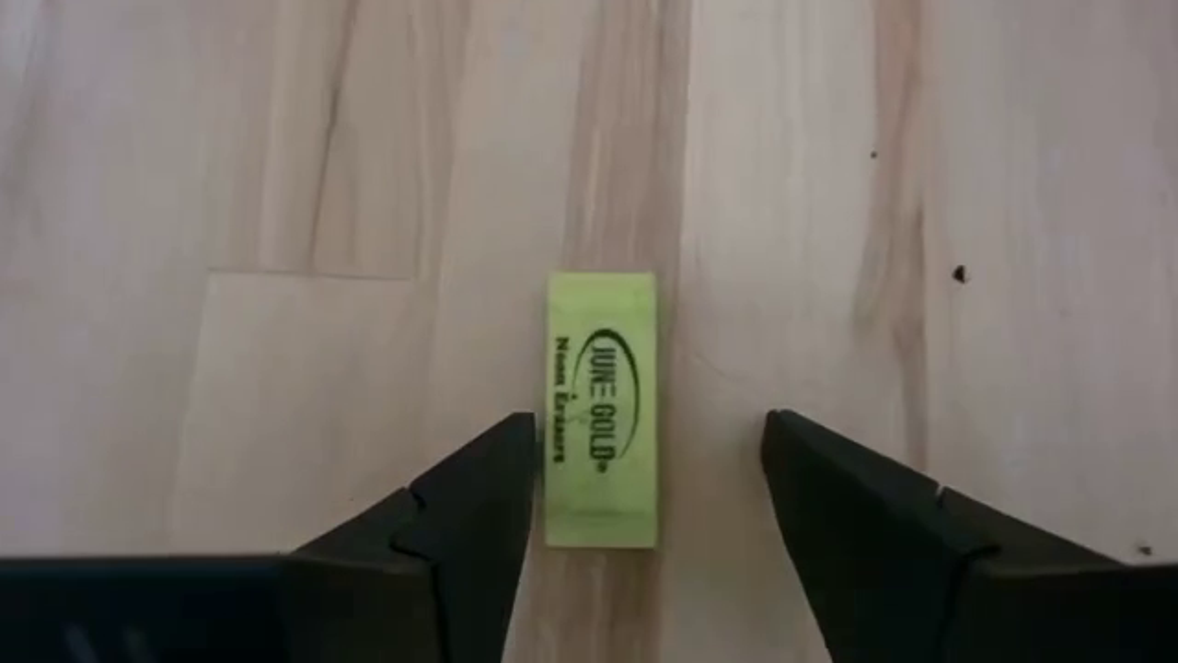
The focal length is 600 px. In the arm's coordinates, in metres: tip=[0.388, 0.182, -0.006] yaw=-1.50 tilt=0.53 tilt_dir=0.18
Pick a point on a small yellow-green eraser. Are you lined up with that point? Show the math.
Small yellow-green eraser: at (602, 409)
Spot straight below the gripper: (649, 435)
Offset right in the image ≈ -0.008 m
Offset up in the image ≈ 0.005 m
Image right, in the arm's axes = (cos(yaw), sin(yaw)) = (cos(-1.50), sin(-1.50)) = (0.071, -0.997)
Image up, in the arm's axes = (-sin(yaw), cos(yaw)) = (0.997, 0.071)
Move = offset right × image right + offset up × image up = -0.008 × (0.071, -0.997) + 0.005 × (0.997, 0.071) = (0.004, 0.008) m
New position = tip + move = (0.388, 0.182) + (0.004, 0.008) = (0.392, 0.190) m
Distance to move = √(0.004² + 0.008²) = 0.009 m
Lined up (within 0.02 m)? 0.009 < 0.02, so yes
